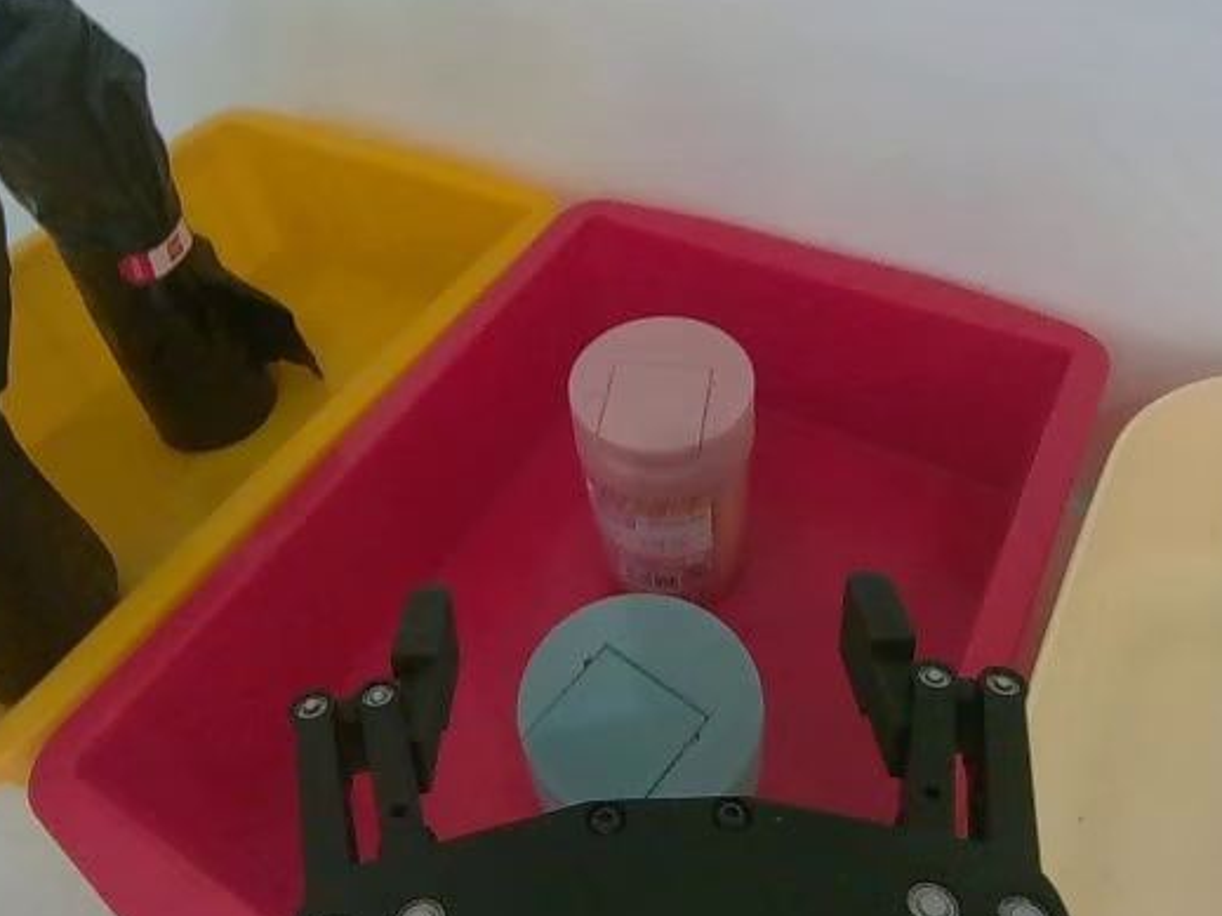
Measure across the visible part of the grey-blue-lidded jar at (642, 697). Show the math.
Real span ≈ 4.9 cm
Edges: (519, 706), (761, 689)
Span in the image = √((761 - 519)² + (706 - 689)²) = 243 px
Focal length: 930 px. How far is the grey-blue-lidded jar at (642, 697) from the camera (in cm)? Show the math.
Depth = focal length · real span / span in the image = 930 · 4.9 / 243 = 18.8 cm
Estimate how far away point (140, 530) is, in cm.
32.7
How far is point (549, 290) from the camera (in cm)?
31.4
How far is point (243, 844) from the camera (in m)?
0.250
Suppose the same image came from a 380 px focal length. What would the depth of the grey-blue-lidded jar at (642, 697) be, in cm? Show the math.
Depth = focal length · real span / span in the image = 380 · 4.9 / 243 = 7.7 cm
